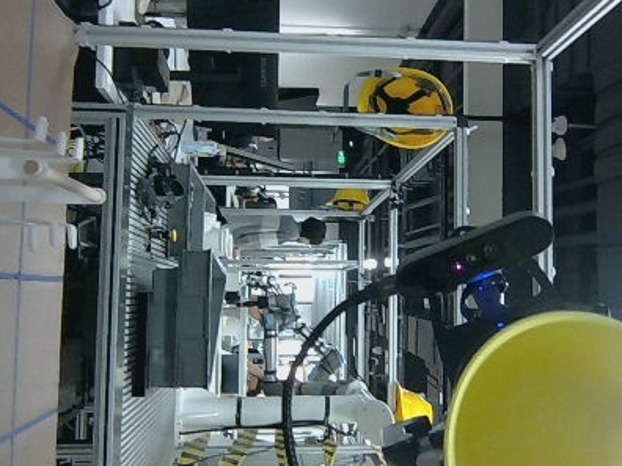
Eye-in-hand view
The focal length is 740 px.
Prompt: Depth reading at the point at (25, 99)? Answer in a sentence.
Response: By my estimate, the point at (25, 99) is 116 cm from the camera.

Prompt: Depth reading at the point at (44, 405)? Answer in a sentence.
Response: By my estimate, the point at (44, 405) is 125 cm from the camera.

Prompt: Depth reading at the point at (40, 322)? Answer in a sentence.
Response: By my estimate, the point at (40, 322) is 122 cm from the camera.

